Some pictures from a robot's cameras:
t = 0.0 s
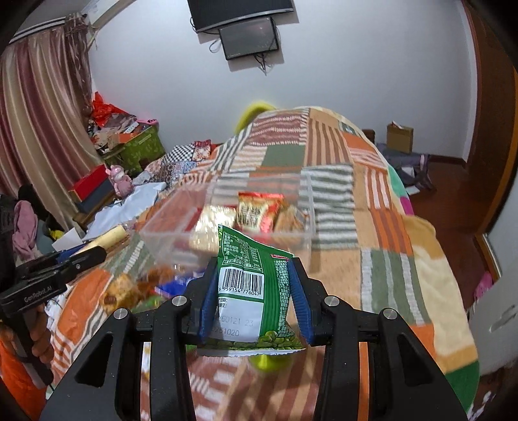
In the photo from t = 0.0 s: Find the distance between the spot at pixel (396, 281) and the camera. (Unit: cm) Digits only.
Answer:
20.6
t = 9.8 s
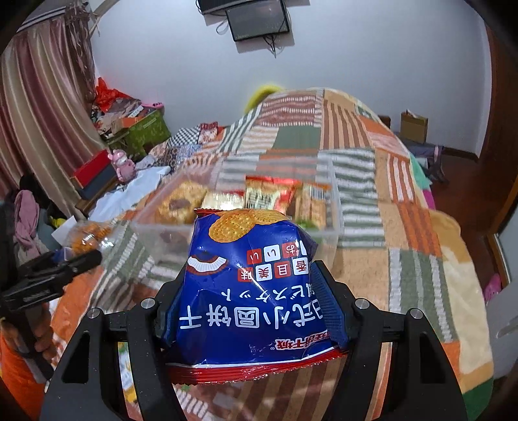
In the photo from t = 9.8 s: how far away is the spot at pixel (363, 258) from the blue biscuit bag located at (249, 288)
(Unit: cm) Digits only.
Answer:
18.1
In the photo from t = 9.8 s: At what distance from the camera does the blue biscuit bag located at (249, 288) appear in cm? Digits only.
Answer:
8.5
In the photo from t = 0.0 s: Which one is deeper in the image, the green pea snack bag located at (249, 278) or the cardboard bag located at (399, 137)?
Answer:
cardboard bag
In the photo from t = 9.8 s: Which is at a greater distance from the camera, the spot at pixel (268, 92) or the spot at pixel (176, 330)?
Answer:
spot at pixel (268, 92)
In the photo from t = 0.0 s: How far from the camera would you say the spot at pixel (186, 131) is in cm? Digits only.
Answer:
167.3
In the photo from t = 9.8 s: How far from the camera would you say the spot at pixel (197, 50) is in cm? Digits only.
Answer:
112.5
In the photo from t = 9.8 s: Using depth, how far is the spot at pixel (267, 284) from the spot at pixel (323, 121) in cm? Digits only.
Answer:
50.2
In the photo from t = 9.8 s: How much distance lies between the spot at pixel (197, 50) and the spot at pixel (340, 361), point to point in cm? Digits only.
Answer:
181.0
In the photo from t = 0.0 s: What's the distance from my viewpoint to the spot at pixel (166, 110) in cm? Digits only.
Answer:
154.1
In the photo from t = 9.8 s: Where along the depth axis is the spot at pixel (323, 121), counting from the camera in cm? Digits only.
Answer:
46.4
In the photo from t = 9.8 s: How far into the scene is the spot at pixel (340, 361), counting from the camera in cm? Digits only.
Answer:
13.3
